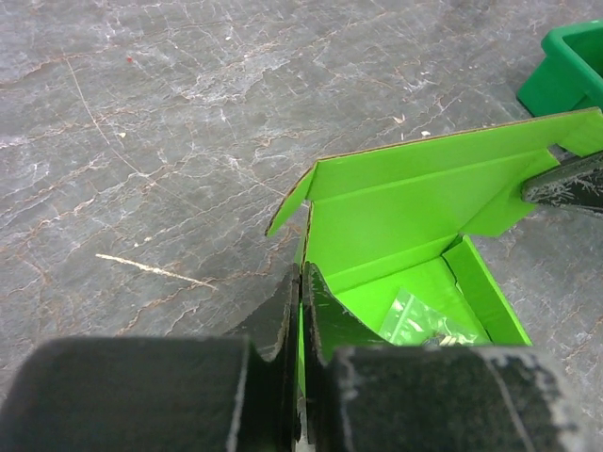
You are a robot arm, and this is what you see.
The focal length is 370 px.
The surface at column 540, row 150 lies at roughly 16.5 centimeters from the camera.
From the camera, the surface at column 497, row 94 is more distant than the surface at column 25, row 169 by 13.4 centimeters.
For the surface at column 73, row 65 versus the surface at column 423, row 149, the deeper object is the surface at column 73, row 65.
The surface at column 177, row 267 is at a depth of 21.1 centimeters.
From the viewpoint of this photo, the surface at column 559, row 50 is 29.7 centimeters away.
A straight line from the surface at column 559, row 50 to the surface at column 540, row 150 would be 19.8 centimeters long.
